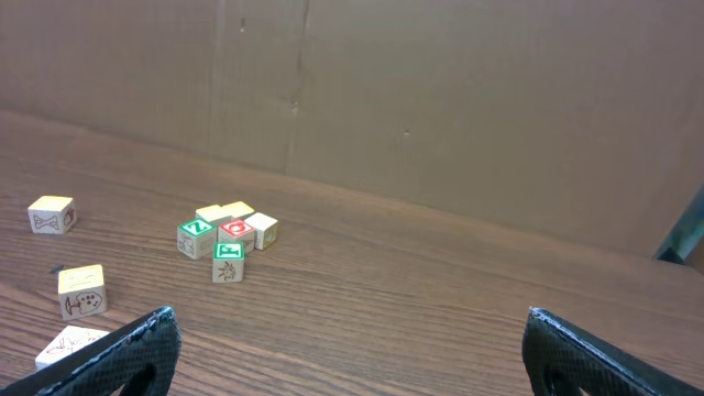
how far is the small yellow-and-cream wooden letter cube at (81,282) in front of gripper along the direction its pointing Around 16.5 cm
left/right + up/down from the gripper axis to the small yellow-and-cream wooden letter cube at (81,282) 22.4 cm to the left and 11.6 cm down
